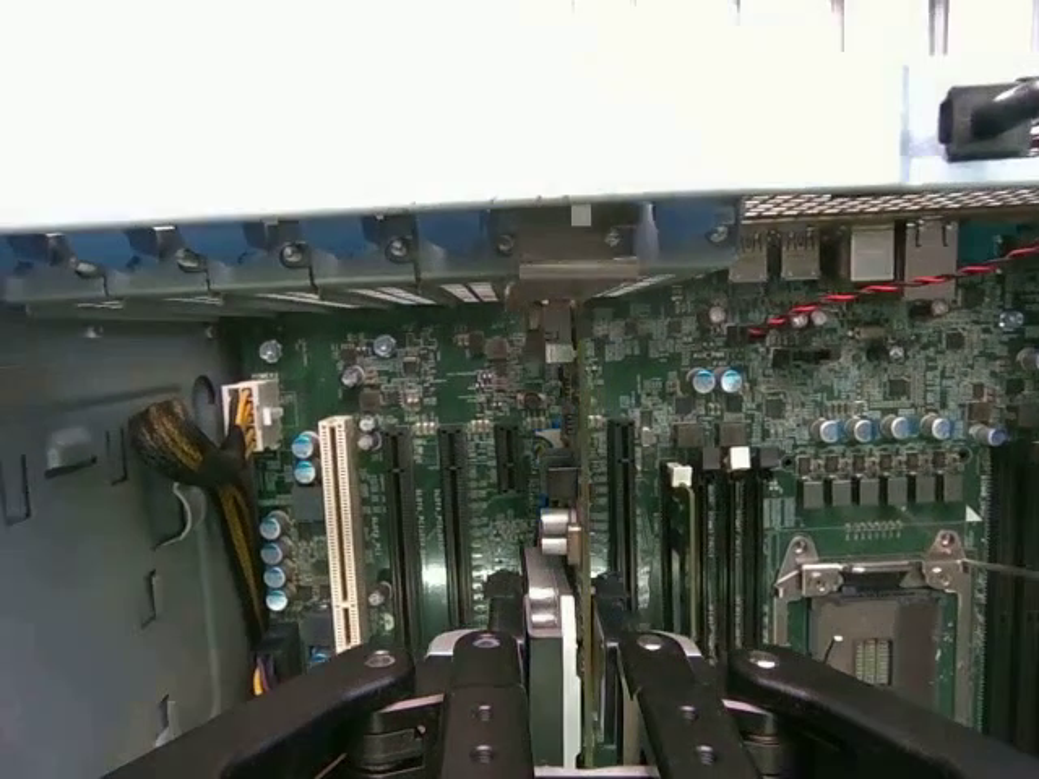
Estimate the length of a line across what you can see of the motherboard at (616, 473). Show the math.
True span ≈ 28.3 cm
Endpoints: (257, 473), (1020, 473)
Apparent span = 1020 − 257 = 763 px
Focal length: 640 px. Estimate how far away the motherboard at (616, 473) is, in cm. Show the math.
Distance from the camera = focal length × true span ÷ apparent span = 640 × 28.3 ÷ 763 = 23.7 cm
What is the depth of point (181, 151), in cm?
8.0
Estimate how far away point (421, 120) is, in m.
0.080
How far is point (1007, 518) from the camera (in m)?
0.237
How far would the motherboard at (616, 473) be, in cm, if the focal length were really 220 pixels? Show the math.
Distance from the camera = focal length × true span ÷ apparent span = 220 × 28.3 ÷ 763 = 8.2 cm
